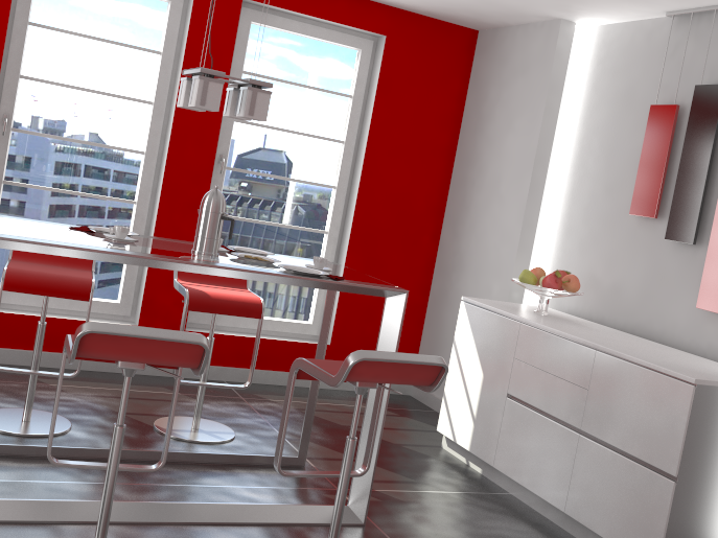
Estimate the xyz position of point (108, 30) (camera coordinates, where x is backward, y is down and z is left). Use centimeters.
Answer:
(-550, -142, 150)

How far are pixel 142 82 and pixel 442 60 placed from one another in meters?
2.03

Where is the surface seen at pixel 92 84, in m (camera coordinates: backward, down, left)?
(-5.51, -1.11, 1.59)

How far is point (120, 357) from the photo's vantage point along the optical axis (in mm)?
2827

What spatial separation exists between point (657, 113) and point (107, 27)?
3.21 metres

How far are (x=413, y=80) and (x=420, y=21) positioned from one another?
0.40 meters

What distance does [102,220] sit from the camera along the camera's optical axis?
5.66m

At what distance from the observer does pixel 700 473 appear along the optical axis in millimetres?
3729

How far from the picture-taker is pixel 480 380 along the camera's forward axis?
16.4 ft

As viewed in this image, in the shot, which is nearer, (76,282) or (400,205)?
(76,282)

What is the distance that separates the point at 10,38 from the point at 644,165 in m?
3.62

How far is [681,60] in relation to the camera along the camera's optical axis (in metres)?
4.86

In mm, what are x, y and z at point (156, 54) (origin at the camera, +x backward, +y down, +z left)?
(-5636, -1311, 1240)

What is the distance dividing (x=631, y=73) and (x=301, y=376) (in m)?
2.92

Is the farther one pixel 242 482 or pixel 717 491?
pixel 242 482

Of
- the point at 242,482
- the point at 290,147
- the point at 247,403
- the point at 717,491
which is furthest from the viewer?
the point at 290,147

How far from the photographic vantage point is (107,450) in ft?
13.5

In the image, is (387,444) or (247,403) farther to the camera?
(247,403)

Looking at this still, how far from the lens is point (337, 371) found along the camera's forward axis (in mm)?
3230

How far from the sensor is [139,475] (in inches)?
158

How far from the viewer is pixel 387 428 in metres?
5.55

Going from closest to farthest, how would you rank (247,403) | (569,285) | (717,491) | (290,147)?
1. (717,491)
2. (569,285)
3. (247,403)
4. (290,147)

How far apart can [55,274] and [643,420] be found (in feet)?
8.77
